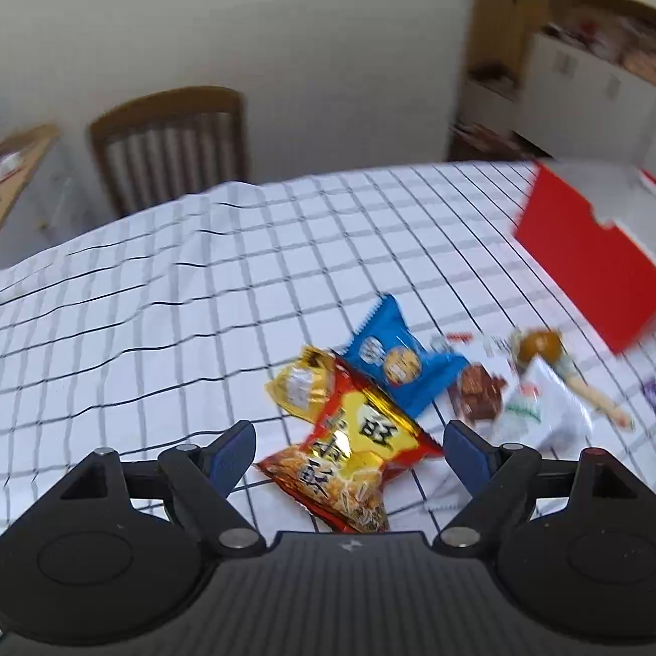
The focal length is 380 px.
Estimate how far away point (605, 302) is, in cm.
32.5
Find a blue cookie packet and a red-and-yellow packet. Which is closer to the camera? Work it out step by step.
Blue cookie packet: at (383, 349), depth ≈ 27.2 cm
Red-and-yellow packet: at (361, 442), depth ≈ 20.6 cm
Comparison: 20.6 < 27.2
Closer: red-and-yellow packet
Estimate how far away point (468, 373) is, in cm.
27.5
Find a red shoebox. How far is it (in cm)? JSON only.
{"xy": [613, 237], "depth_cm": 29.3}
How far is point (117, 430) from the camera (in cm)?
25.5
